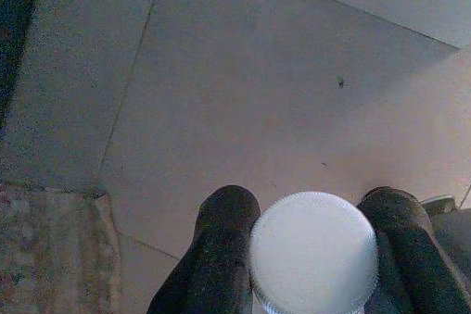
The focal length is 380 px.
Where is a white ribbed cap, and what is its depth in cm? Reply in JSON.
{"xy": [314, 244], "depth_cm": 7.9}
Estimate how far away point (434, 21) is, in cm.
50.3
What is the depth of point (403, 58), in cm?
56.4
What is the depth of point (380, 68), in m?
0.57
